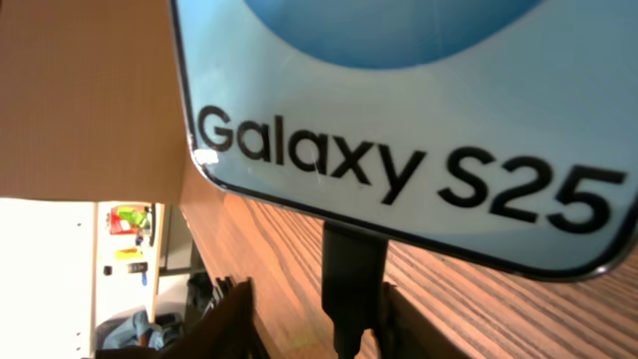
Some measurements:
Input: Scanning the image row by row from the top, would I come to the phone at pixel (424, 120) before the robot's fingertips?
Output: yes
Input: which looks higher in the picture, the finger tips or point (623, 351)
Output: the finger tips
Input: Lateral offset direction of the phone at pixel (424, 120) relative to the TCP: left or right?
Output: right
